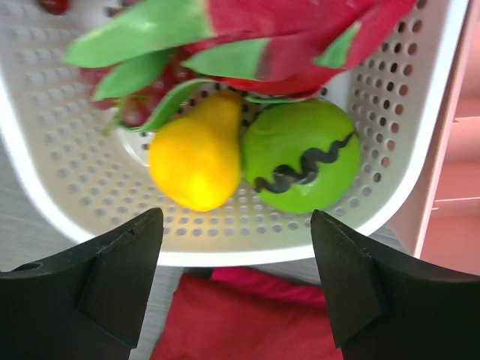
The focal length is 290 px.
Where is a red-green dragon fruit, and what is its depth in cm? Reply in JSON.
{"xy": [247, 34], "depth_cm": 14.3}
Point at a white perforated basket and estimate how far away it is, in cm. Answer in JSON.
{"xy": [67, 203], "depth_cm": 18.4}
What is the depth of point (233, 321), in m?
0.292
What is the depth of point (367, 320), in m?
0.083
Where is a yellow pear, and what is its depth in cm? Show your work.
Position in the image: (196, 154)
Edges: (194, 107), (194, 210)
Apparent size = 210 - 107 = 103 px
Actual size ~ 7.0 cm
Distance from the camera = focal length * actual size / apparent size = 290 * 7.0 / 103 = 19.7 cm
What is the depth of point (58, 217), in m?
0.180
